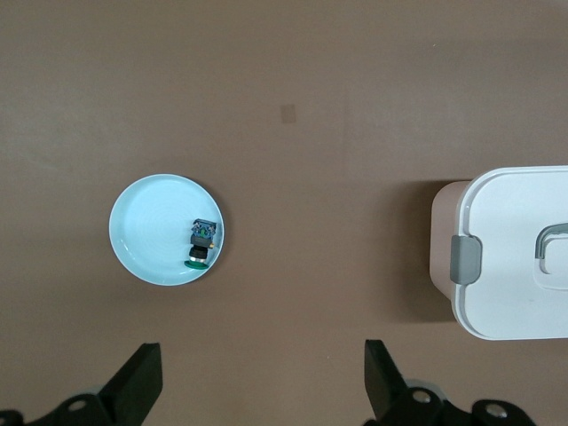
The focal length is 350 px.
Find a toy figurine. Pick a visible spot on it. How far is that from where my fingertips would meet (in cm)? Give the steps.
Where the fingertips would meet: pixel (265, 346), depth ≈ 16.4 cm
Toy figurine: pixel (204, 230), depth ≈ 55.0 cm
Ahead = object depth - fingertip depth = 55.0 - 16.4 = 38.6 cm
Right of the fingertips ≈ -12.1 cm
Down from the fingertips ≈ -4.1 cm
Total distance = sqrt(ahead^2 + right^2 + down^2) = sqrt(38.6^2 + (-12.1)^2 + (-4.1)^2) = 40.7 cm
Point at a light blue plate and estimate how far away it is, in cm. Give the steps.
Pixel: (154, 212)
Opposite edges: (166, 174), (166, 285)
Span in the image = 285 - 174 = 111 px
Physical span ≈ 18.4 cm
Depth = focal length * physical span / span in the image = 350 * 18.4 / 111 = 58.0 cm
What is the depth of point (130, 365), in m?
0.128
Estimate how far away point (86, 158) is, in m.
0.556
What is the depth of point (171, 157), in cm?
56.2
